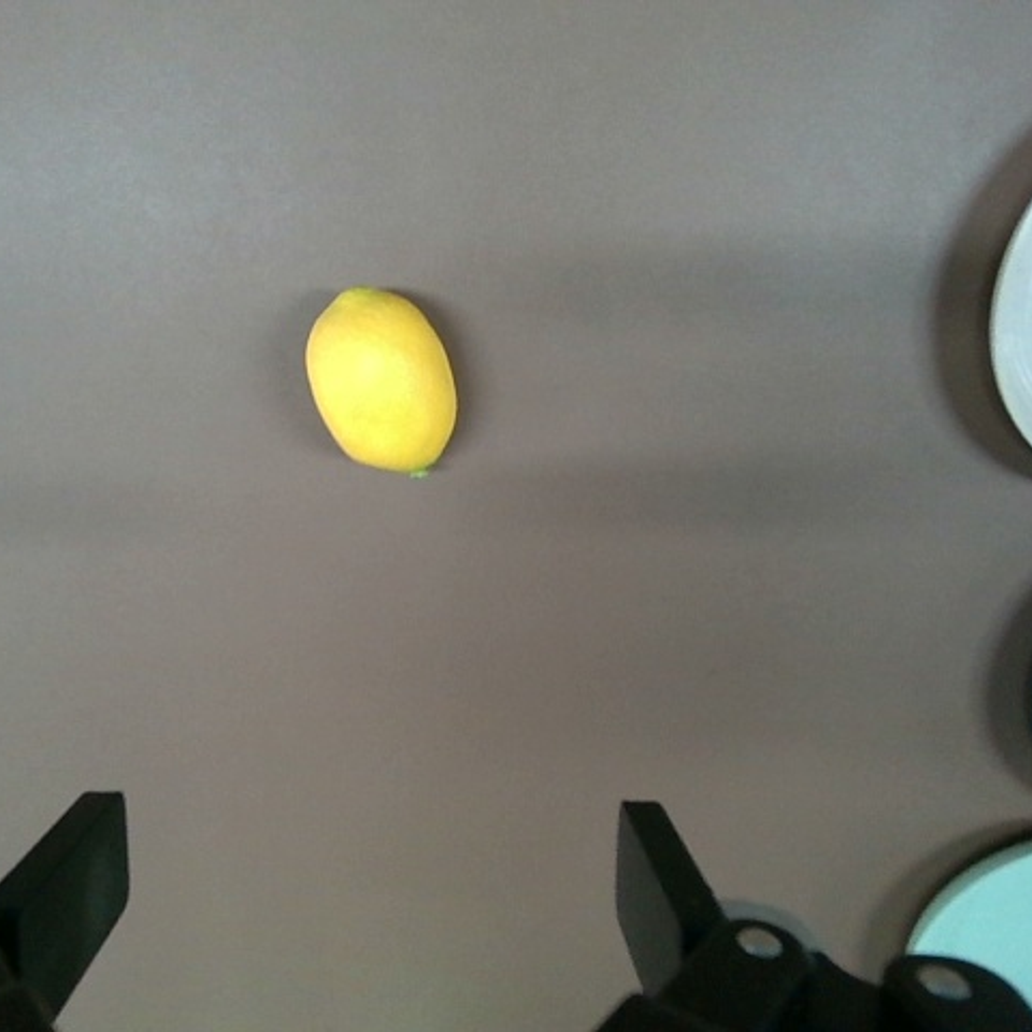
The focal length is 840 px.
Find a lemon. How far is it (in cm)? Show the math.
Position in the image: (379, 366)
Endpoints: (350, 288), (412, 474)
Size in the image = √((412 - 350)² + (474 - 288)²) = 196 px
Physical size ≈ 8.7 cm
Depth = focal length × physical size / size in the image = 840 × 8.7 / 196 = 37.3 cm
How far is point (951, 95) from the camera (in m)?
0.368
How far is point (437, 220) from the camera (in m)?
0.388
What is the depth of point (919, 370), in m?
0.408
